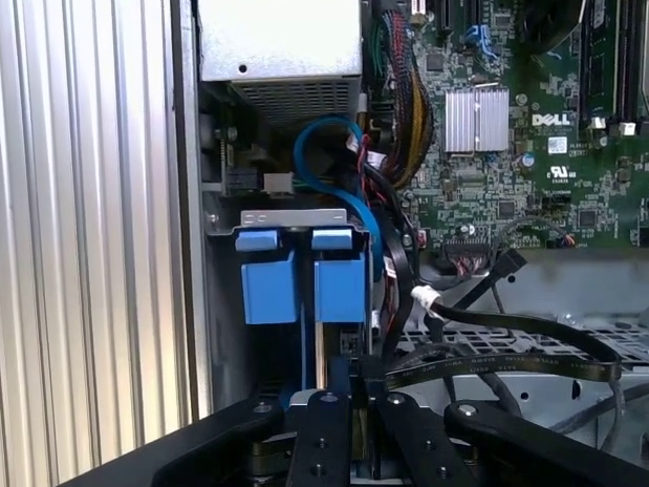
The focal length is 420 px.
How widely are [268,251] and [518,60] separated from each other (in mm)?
236

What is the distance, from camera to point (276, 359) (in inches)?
11.72

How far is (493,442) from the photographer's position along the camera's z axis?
9.4 cm

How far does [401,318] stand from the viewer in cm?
21.7

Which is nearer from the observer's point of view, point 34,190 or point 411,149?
point 411,149

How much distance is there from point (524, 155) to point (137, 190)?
0.967 feet

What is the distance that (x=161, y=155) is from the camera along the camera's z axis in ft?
1.083

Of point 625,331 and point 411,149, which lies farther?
point 625,331

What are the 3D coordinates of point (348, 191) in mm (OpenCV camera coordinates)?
(13, -29, 229)

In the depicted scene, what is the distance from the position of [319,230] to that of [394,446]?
0.096 m

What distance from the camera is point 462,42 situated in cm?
29.0

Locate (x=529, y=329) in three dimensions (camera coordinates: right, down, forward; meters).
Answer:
(0.093, 0.039, 0.188)

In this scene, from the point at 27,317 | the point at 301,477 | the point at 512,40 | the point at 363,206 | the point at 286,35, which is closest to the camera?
the point at 301,477

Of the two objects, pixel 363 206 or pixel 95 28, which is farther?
pixel 95 28

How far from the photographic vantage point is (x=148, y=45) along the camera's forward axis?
0.324m

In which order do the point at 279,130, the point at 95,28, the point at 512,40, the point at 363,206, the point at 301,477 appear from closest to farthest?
the point at 301,477
the point at 363,206
the point at 279,130
the point at 512,40
the point at 95,28

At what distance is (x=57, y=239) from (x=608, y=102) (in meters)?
0.421

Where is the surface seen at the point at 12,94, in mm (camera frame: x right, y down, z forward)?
(-254, -121, 331)

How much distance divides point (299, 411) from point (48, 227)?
0.322 metres

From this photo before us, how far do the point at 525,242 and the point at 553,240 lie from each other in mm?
18

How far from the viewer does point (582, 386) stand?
22.8 cm

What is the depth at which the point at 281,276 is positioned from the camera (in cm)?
17.4

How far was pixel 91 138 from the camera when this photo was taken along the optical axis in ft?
1.084
